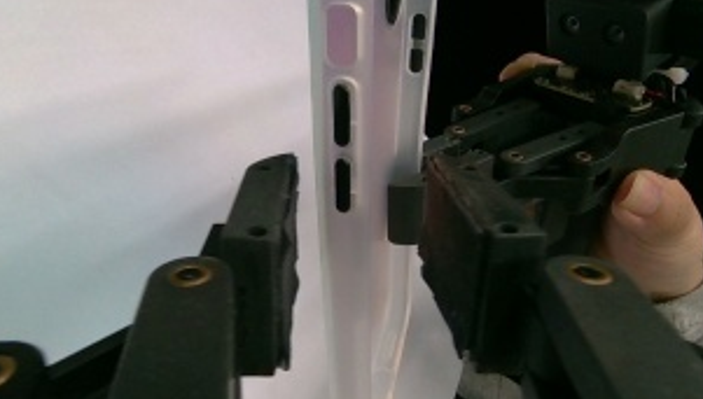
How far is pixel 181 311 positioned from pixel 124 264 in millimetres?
164

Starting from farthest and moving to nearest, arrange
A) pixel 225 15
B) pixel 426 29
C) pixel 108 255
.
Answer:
1. pixel 225 15
2. pixel 108 255
3. pixel 426 29

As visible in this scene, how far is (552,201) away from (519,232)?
4.39 inches

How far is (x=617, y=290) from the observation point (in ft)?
0.230

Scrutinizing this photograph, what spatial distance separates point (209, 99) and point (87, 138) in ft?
0.323

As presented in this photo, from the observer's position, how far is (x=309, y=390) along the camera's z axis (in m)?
0.246

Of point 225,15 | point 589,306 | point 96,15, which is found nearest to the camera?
point 589,306

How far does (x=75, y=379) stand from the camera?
0.063 metres

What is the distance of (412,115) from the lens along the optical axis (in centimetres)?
15.7

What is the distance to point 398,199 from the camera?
0.524 ft

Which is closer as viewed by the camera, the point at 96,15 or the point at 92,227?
the point at 92,227

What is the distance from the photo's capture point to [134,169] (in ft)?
0.803

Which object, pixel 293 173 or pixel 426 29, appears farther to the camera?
pixel 426 29

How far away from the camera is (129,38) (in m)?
0.296

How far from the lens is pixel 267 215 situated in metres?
0.088

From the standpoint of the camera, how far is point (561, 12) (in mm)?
208

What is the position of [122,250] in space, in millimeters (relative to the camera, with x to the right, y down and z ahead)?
(-99, 22, 215)

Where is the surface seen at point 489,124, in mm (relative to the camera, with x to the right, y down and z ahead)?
(54, -29, 200)

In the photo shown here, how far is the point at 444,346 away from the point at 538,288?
295mm

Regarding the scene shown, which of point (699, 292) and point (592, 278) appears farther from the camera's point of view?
point (699, 292)

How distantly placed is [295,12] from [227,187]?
274 millimetres

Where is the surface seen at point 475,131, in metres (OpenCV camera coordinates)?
(0.047, -0.026, 0.196)
